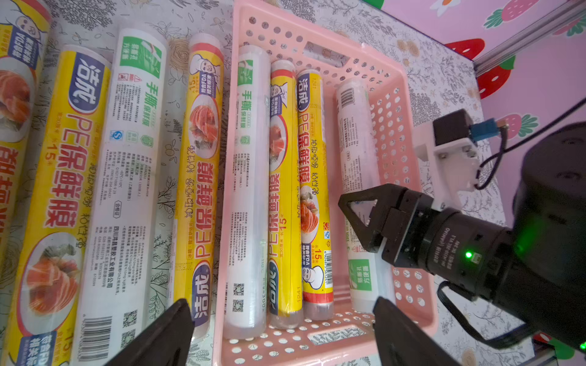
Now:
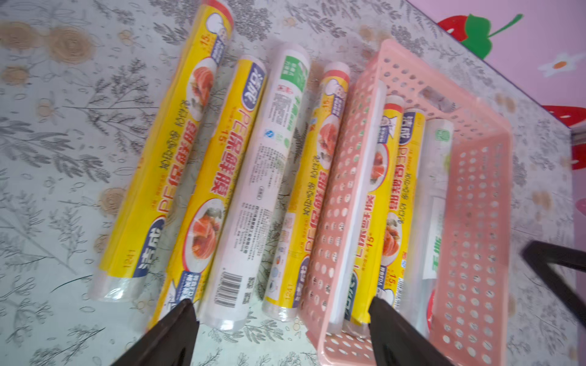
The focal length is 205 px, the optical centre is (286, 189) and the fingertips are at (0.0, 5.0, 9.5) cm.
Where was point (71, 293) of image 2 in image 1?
out of view
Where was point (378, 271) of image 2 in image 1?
[300, 252]
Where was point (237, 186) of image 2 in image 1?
[92, 208]
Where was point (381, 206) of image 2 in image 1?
[289, 182]
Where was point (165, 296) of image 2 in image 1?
out of view
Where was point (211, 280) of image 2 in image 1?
[75, 333]
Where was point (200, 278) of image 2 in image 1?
[57, 336]
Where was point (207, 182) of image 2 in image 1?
[38, 216]
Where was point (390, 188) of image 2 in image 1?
[296, 160]
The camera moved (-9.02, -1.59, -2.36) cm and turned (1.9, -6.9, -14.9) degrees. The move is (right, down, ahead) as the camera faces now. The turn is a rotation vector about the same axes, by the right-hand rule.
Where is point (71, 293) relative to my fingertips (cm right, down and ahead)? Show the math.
Match in image 1: out of view, so can't triangulate
Depth by eye: about 18.6 cm
Right of the camera: about -19.6 cm
Down from the camera: about 8.9 cm
Offset = (right, down, depth) - fingertips = (-19.6, 8.9, 18.6) - (0.0, 5.0, 9.5) = (-19.6, 3.9, 9.1) cm
Between the fingers? no
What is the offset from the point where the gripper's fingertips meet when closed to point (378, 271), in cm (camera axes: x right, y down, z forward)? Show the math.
Match in image 1: (300, 252)
Lens distortion: small
Without the rotation = (300, 252) rotated by (-1.9, 6.9, 14.9) degrees = (307, 265)
Disparity in x = 307 - 378 = -71 px
Pixels from centre = 307 - 286 = 21 px
Depth = (focal length * move right - pixels from centre * move ahead) / disparity = (205 * (-9.02) - 21 * (-2.36)) / (-71) = (-1849.1 - (-49.56)) / (-71) = -1799.54 / (-71) = 25.3 cm
Right of the camera: about 11.5 cm
Down from the camera: about 9.6 cm
Offset = (right, down, depth) - fingertips = (11.5, 9.6, 25.3) - (0.0, 5.0, 9.5) = (11.5, 4.6, 15.8) cm
Between the fingers? no
